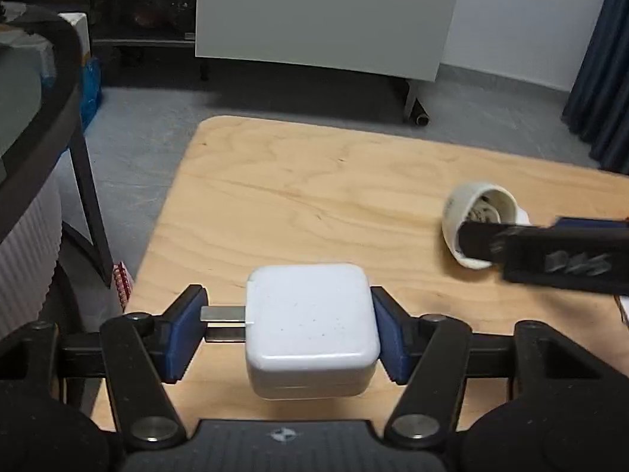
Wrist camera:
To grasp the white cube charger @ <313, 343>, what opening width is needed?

Approximately 1.5 inches.

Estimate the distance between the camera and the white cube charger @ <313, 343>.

Approximately 4.7 inches.

